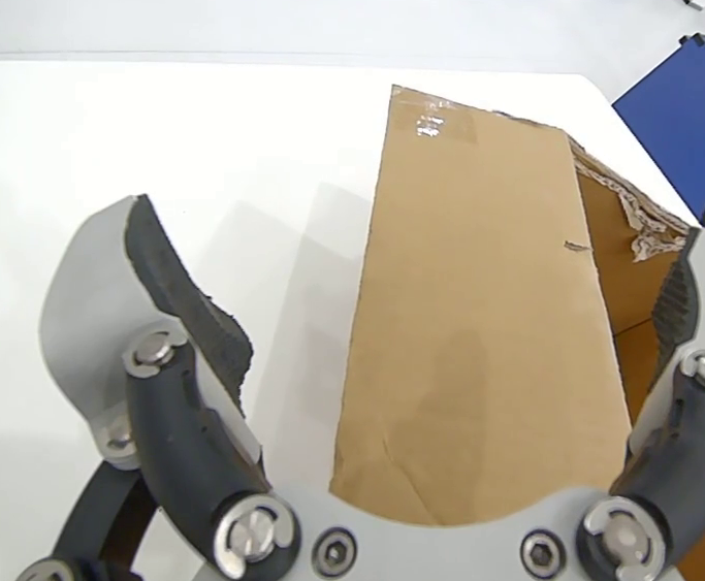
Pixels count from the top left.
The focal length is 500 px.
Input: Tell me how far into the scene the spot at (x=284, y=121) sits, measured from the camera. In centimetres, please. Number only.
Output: 40.2
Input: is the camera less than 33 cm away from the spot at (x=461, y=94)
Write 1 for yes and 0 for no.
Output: 0
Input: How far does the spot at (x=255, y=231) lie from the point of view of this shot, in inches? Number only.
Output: 13.6
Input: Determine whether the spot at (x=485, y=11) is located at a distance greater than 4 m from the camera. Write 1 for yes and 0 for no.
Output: 0
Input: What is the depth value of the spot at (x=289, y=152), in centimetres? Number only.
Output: 39.1
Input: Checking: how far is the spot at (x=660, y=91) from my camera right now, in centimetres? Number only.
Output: 100.1
